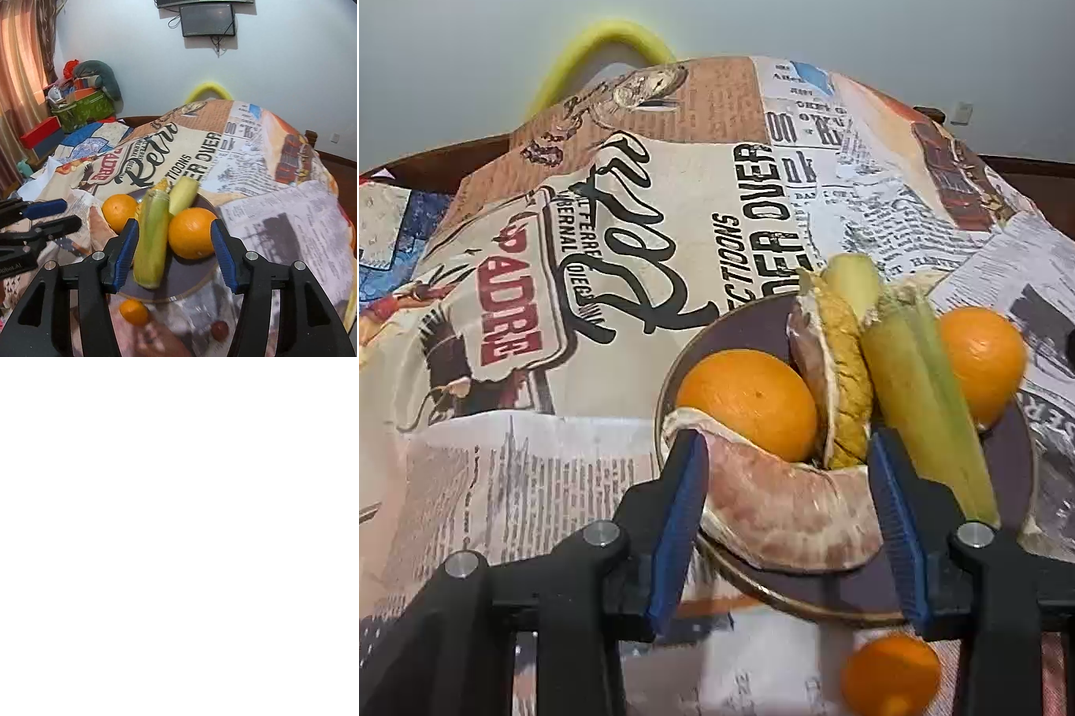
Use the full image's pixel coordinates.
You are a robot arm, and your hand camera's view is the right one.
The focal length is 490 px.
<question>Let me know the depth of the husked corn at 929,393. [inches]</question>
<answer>7.0 inches.</answer>
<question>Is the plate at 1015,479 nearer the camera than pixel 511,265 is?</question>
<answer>Yes.</answer>
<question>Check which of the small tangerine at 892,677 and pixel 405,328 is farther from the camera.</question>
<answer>Pixel 405,328.</answer>
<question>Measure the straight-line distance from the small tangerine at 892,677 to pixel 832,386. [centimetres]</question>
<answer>12.2 centimetres.</answer>
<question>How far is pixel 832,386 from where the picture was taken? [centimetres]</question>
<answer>20.1 centimetres.</answer>
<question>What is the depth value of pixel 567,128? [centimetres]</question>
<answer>51.8 centimetres.</answer>
